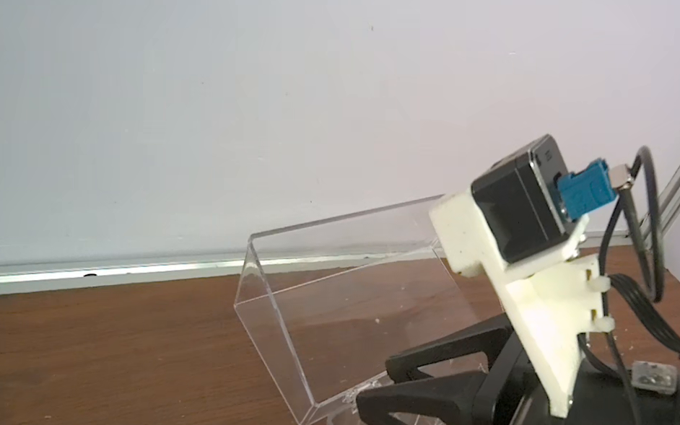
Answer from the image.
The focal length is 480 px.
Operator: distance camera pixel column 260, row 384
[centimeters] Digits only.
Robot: 39.9
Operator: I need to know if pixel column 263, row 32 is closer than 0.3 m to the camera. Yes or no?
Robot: no
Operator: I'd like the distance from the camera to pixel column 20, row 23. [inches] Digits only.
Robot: 15.8
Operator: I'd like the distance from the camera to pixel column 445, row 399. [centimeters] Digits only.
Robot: 18.6
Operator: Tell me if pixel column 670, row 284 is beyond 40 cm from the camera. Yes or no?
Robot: yes
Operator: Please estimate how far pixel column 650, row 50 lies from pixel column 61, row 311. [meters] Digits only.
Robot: 0.639
